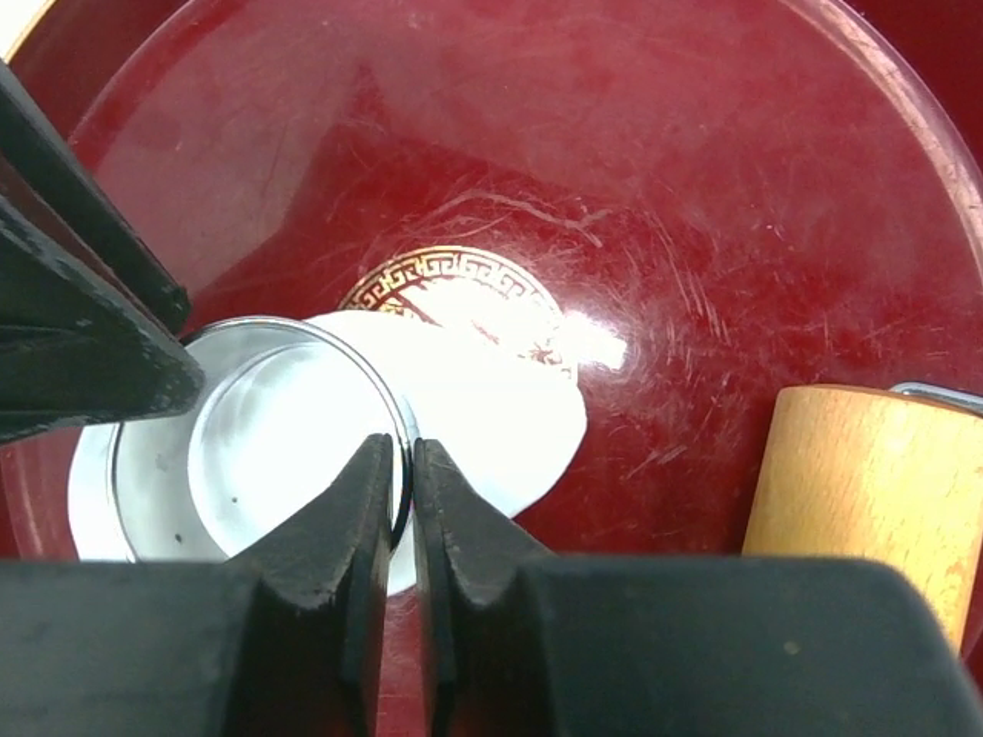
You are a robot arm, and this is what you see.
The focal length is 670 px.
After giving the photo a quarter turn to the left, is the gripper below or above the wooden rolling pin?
below

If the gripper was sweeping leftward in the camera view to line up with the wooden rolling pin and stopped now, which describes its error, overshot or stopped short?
overshot

